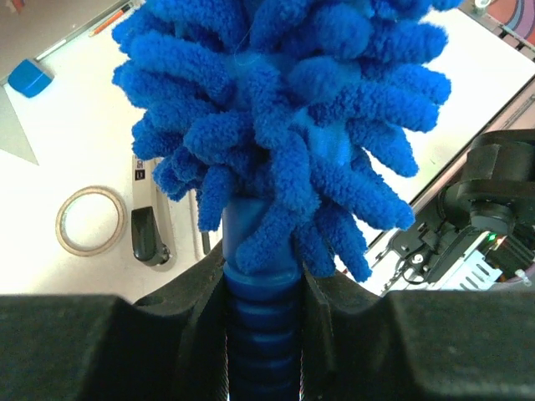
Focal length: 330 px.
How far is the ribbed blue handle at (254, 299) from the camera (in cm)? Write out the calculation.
True span ≈ 2.2 cm
Edges: (229, 299), (299, 299)
Span in pixels = 299 - 229 = 70 px
Distance = focal length × true span / span in pixels = 330 × 2.2 / 70 = 10.4 cm
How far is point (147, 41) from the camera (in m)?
0.082
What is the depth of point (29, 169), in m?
0.457
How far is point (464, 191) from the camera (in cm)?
30.3
